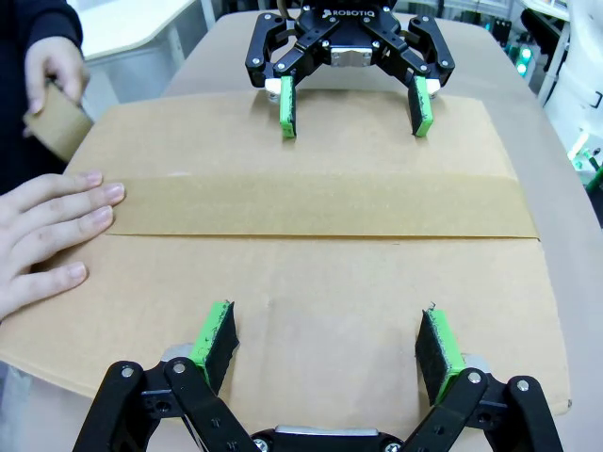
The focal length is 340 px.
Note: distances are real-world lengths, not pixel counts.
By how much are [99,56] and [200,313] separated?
34.02 inches

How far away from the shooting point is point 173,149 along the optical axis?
0.231 m

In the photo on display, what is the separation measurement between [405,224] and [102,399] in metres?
0.160

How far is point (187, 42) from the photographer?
101.0 centimetres

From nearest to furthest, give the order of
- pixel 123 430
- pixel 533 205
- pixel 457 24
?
pixel 123 430 → pixel 533 205 → pixel 457 24

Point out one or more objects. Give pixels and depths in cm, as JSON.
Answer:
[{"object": "box", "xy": [311, 273], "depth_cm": 16.7}]

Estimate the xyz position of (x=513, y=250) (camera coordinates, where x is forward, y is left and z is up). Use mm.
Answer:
(164, -117, -10)

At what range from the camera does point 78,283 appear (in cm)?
17.0

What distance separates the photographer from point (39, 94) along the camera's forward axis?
22.3 cm

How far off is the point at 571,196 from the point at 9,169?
0.646m

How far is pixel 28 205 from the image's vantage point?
17.6 centimetres

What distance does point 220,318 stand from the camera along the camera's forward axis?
0.126m

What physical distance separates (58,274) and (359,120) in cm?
22.3

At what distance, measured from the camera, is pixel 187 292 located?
16.5 cm

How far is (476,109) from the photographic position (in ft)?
0.777

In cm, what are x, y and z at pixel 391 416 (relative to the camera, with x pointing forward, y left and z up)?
(12.4, -3.7, -7.7)

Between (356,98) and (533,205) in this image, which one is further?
(533,205)

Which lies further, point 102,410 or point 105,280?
point 105,280
